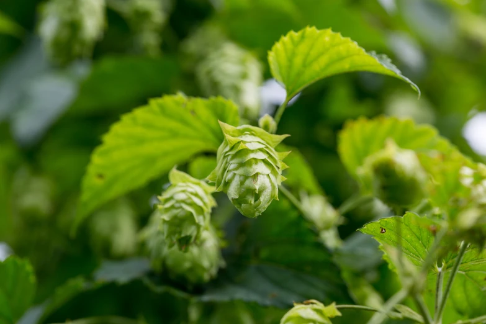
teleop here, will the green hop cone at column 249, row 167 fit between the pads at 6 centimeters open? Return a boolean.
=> true
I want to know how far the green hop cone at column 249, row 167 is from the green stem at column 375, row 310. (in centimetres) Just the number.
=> 7.1
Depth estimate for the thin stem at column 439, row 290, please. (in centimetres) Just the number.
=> 29.7
